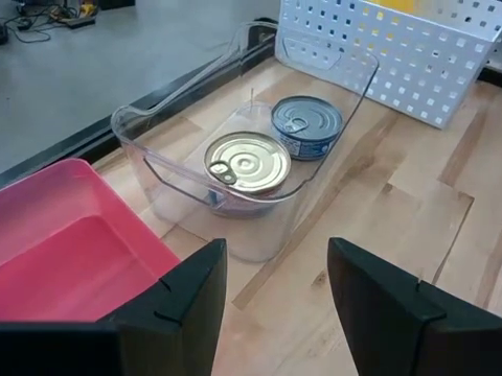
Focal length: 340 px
the move from the pink tray @ (44, 254) to the tuna can @ (247, 158) in camera left/right, up/down, forward/back? In cm, please.
18.6 right, 9.1 up and 3.2 forward

Check this for me: is the tin can @ (306, 120) narrower than 20 centimeters? Write 1 for yes and 0 for no.
1

To put the pink tray @ (44, 254) where the tin can @ (306, 120) is, should it go right or left in the photo?
right

For the pink tray @ (44, 254) to reach the tin can @ (306, 120), which vertical direction in the image does it need to move?
up

